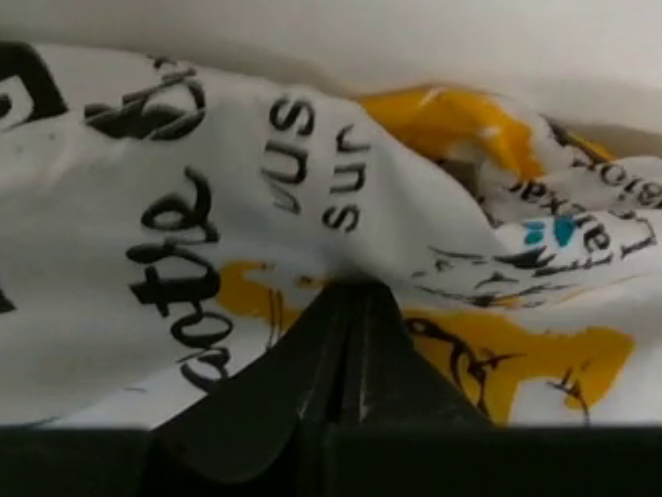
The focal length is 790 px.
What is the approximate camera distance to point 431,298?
135 millimetres

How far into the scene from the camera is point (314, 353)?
0.107m

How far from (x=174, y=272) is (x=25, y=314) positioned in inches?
0.98

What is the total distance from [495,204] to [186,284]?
5.2cm

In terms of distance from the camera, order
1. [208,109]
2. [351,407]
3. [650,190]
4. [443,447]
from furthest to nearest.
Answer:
[650,190] → [208,109] → [351,407] → [443,447]

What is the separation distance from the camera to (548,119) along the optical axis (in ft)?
0.413

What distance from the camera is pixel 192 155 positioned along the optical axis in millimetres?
114

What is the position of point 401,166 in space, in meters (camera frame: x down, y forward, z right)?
(-0.012, 0.116, 0.010)

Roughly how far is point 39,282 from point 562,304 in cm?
8.7

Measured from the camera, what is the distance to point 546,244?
0.413 ft

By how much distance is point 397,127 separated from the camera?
0.390ft

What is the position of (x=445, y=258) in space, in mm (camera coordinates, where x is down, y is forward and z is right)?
(2, 127, 19)

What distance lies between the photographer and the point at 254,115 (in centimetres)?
11.1

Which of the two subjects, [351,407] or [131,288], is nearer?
[351,407]

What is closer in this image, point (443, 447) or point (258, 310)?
point (443, 447)

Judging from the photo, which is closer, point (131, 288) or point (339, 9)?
point (339, 9)

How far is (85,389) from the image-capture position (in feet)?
0.464

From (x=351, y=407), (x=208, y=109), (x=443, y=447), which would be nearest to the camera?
(x=443, y=447)

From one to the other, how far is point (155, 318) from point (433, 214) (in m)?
0.049

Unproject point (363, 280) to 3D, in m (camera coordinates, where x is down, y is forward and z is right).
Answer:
(0.005, 0.133, 0.006)

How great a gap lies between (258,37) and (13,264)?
0.051m

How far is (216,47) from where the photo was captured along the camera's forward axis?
0.108m

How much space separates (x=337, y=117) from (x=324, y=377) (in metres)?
0.037
